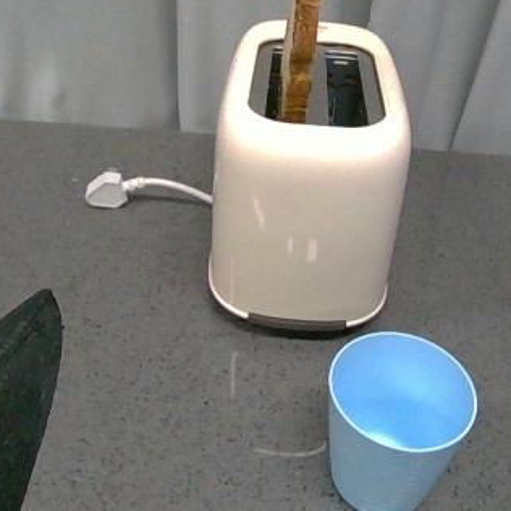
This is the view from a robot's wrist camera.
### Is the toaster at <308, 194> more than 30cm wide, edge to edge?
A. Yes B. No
B

